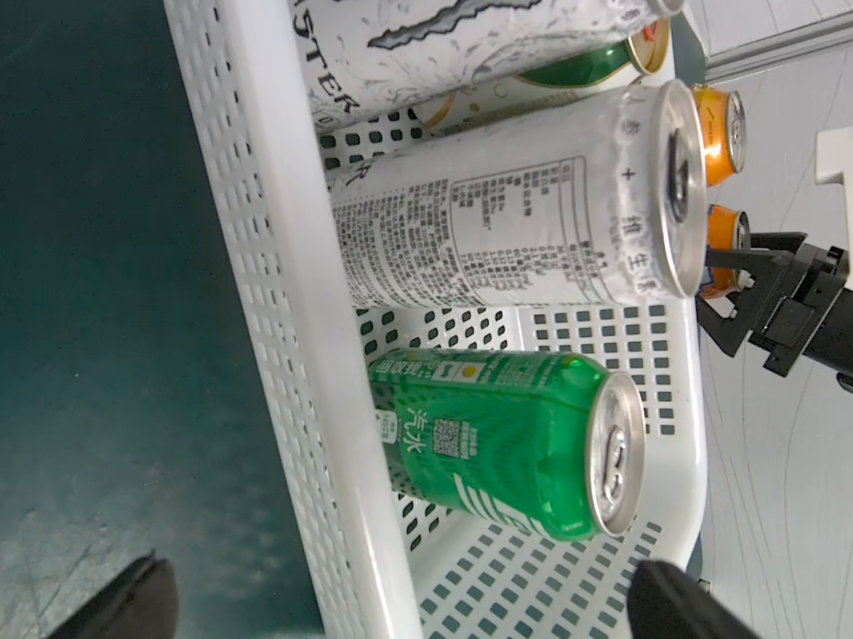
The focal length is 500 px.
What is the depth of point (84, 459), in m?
0.158
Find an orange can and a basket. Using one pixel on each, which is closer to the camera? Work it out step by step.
Orange can: pixel (718, 105), depth ≈ 33.0 cm
Basket: pixel (472, 615), depth ≈ 24.1 cm
Compare the depths: 24.1 < 33.0
Closer: basket
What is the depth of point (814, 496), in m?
0.656
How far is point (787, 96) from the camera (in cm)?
72.0
